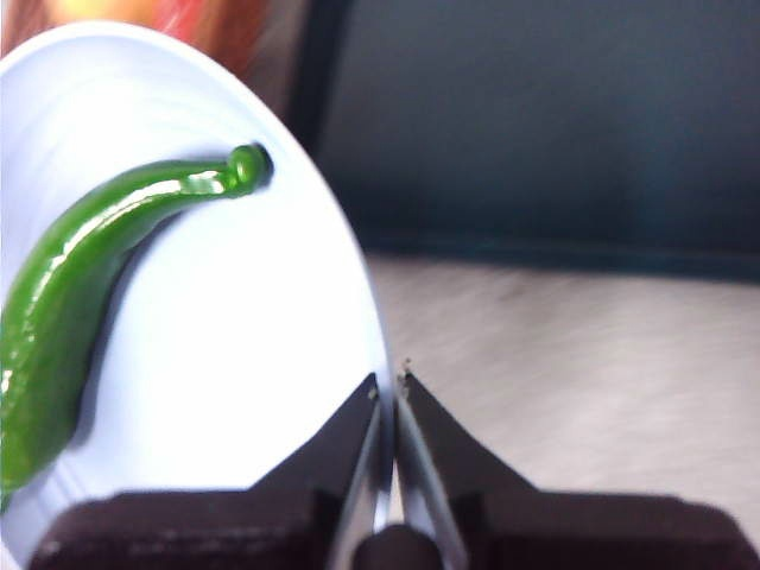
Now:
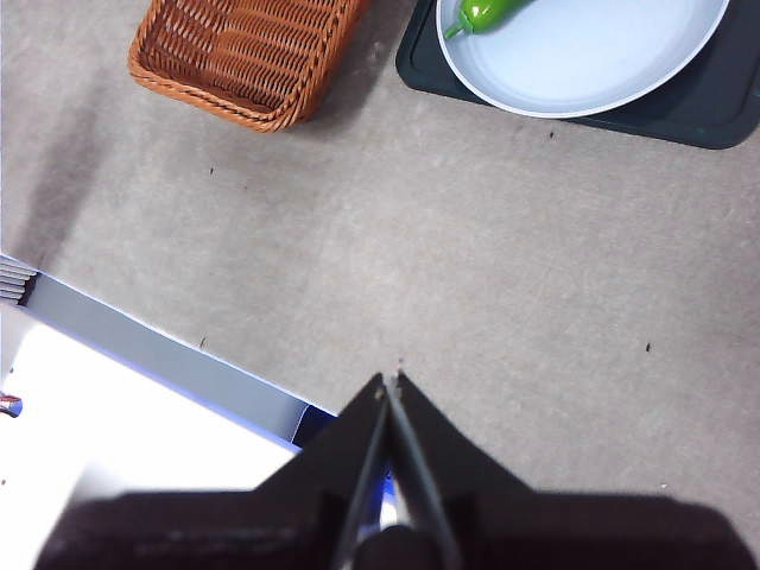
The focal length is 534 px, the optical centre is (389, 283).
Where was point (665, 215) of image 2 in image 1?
[736, 418]
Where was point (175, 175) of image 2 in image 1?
hidden
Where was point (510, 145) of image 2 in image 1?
[451, 319]
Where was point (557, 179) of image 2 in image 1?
[536, 370]
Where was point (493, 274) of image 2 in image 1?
hidden
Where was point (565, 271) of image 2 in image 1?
hidden
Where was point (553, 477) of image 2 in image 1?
out of view
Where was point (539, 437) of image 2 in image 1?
out of view
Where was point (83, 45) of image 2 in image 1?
out of view
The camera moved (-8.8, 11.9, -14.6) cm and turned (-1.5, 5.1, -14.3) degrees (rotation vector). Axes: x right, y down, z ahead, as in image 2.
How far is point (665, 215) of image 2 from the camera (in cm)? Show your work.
In image 1: (736, 418)
Lens distortion: small
Corrected for the turn = (736, 418) rotated by (1.5, -5.1, 14.3) degrees = (631, 468)
Parallax in y = 468 - 215 = 253 px
Pixels from centre = 468 - 283 = 185 px
Depth = (focal length * move down - pixels from centre * move ahead) / parallax = (534 * 11.9 - 185 * (-14.6)) / 253 = (6354.6 - (-2701)) / 253 = 9055.6 / 253 = 35.8 cm
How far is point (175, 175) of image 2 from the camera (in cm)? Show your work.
In image 1: hidden, so can't triangulate
Depth by eye ≈ 50.7 cm
